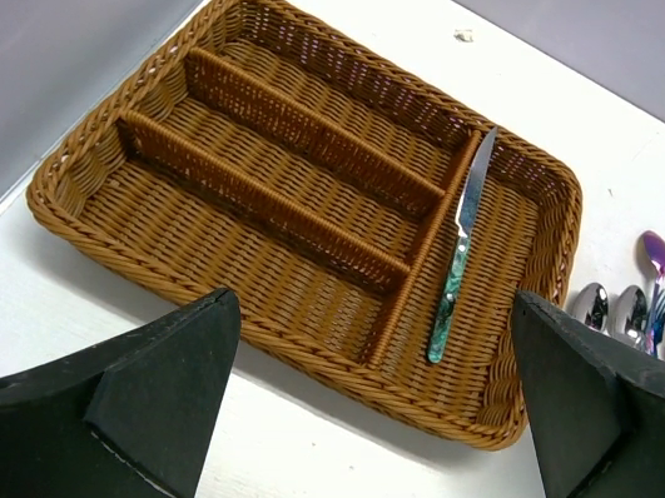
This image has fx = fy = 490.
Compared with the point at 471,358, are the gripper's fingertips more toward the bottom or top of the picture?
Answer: Top
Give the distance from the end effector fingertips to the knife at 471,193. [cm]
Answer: About 33 centimeters
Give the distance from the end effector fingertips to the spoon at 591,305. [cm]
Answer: About 39 centimeters
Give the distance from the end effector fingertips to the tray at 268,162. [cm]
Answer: About 33 centimeters
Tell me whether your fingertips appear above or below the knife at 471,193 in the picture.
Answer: Below
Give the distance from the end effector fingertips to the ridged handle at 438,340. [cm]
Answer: About 28 centimeters
